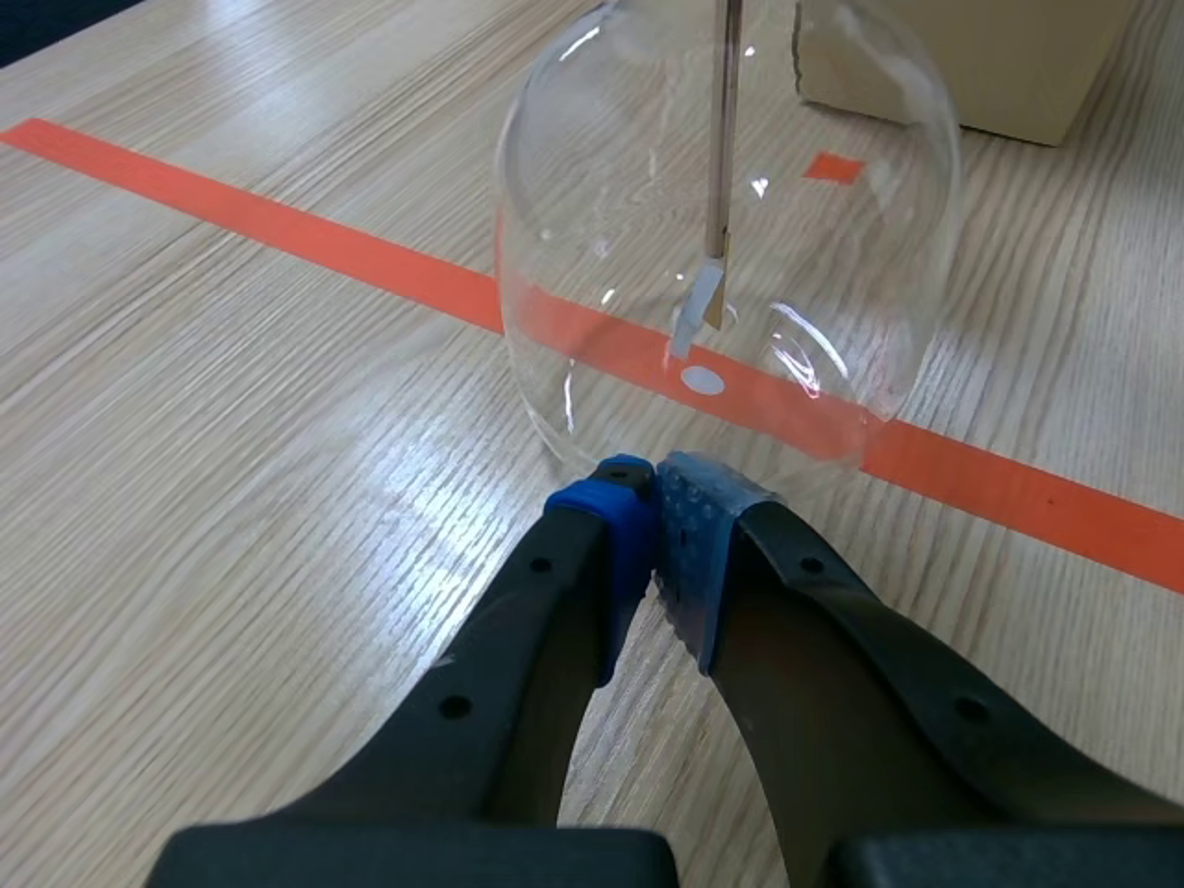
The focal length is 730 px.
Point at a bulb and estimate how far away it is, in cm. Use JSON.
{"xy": [763, 352], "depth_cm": 19.8}
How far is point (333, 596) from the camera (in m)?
0.164
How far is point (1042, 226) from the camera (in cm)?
23.0
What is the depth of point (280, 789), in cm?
13.9
